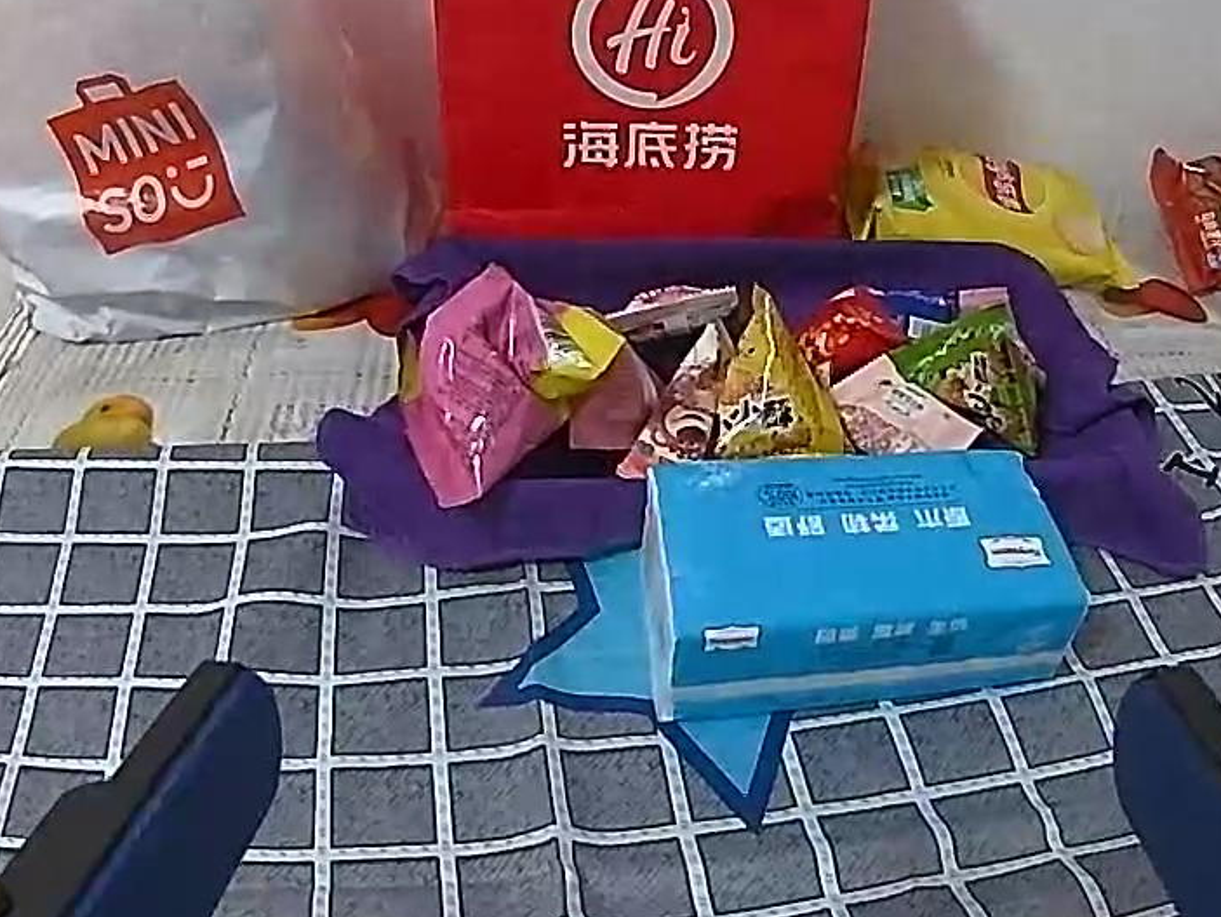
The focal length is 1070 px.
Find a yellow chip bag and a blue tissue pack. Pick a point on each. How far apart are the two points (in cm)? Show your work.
Yellow chip bag: at (952, 194), depth: about 65.3 cm
Blue tissue pack: at (797, 578), depth: about 36.7 cm
Gap across the image: about 22.4 cm
Depth gap = 65.3 - 36.7 = 28.6 cm
Total distance = sqrt(gap across the image^2 + depth gap^2) = sqrt(22.4^2 + 28.6^2) = 36.3 cm
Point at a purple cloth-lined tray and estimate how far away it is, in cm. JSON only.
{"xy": [1096, 468], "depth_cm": 45.6}
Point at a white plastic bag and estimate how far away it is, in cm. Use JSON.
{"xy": [129, 75], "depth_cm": 45.5}
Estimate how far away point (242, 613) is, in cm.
39.7
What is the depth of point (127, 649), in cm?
38.0
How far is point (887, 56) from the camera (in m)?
0.689
